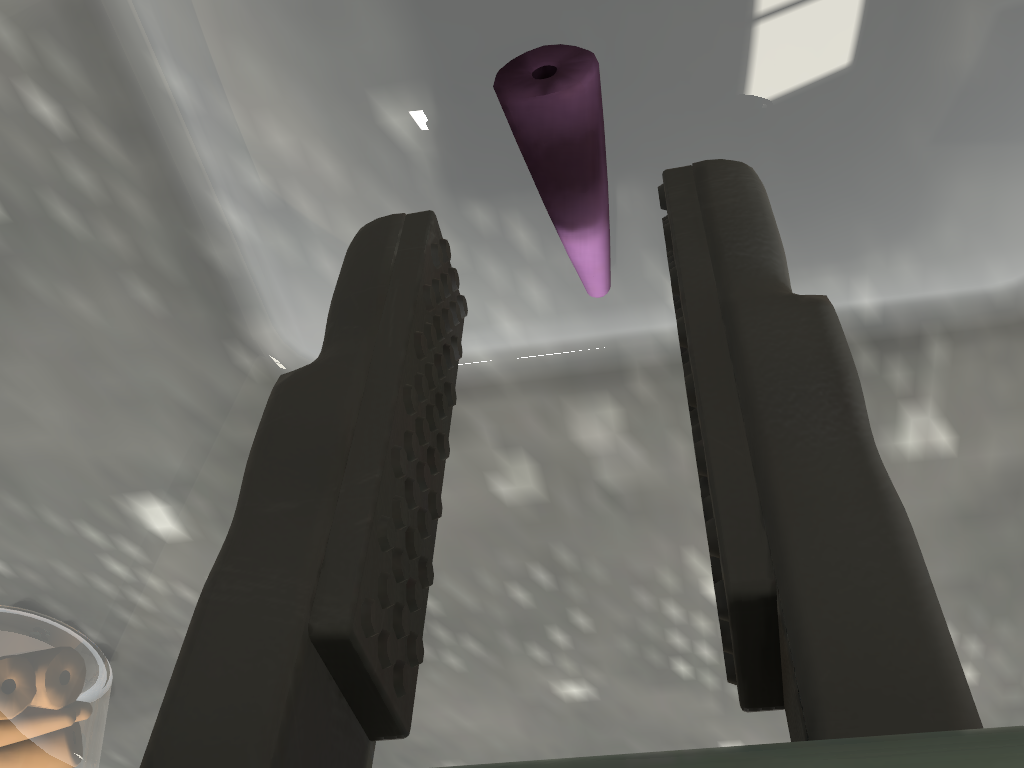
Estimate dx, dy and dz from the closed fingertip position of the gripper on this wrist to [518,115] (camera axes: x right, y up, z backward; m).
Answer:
(-0.005, 0.006, 0.007)

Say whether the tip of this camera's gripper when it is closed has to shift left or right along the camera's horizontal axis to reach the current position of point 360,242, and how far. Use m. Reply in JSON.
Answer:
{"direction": "left", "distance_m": 0.024}

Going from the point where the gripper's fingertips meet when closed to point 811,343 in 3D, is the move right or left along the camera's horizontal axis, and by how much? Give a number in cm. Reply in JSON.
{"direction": "right", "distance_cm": 1.9}

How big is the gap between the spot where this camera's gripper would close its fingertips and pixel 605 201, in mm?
11

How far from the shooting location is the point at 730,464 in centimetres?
7.5

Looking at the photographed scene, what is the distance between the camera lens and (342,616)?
72 millimetres

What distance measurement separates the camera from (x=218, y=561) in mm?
79

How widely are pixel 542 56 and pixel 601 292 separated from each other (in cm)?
3.8

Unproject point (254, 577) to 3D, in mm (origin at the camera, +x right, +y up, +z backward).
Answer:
(-20, -15, -76)

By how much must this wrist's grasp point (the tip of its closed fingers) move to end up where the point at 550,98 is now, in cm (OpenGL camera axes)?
(-0.1, 0.8, 1.0)

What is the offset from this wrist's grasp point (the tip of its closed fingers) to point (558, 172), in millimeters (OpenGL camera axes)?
(0, 0, 0)

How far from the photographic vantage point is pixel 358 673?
0.074 m

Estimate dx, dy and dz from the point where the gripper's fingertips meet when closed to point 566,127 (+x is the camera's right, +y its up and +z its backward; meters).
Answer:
(0.001, 0.005, 0.006)

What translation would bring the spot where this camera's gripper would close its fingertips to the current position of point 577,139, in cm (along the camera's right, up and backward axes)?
(0.2, 0.4, 0.4)

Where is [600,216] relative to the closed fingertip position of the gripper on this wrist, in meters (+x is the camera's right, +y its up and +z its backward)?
(0.006, -0.004, -0.008)

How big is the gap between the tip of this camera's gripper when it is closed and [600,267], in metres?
0.020
